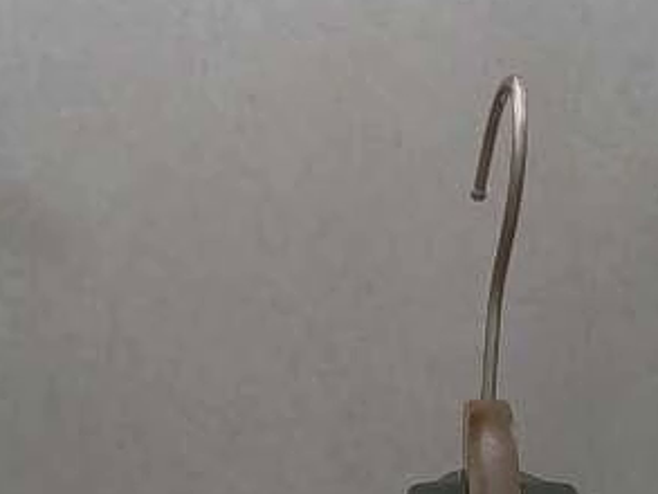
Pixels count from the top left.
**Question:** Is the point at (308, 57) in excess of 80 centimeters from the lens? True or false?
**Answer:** true

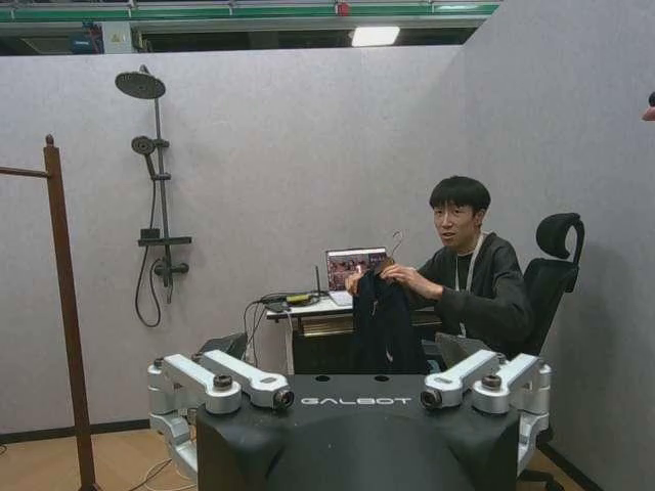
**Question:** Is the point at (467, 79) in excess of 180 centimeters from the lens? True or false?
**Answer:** true

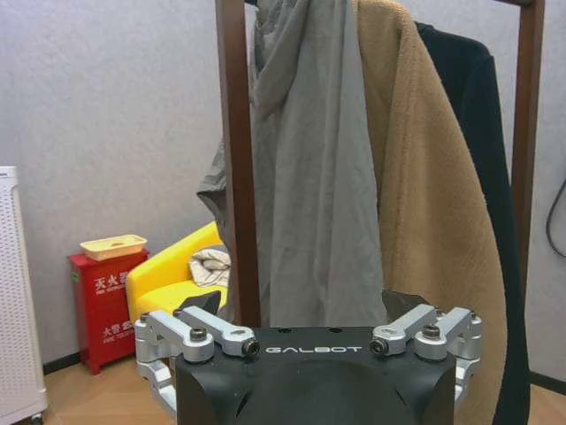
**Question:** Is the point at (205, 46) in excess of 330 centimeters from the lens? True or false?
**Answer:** false

